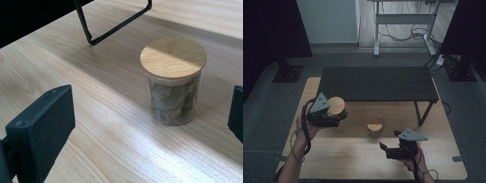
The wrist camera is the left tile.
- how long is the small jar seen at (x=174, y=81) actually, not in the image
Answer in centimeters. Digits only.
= 10.2
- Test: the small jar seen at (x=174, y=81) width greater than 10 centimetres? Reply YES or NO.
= NO
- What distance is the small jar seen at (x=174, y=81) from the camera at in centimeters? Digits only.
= 17.7
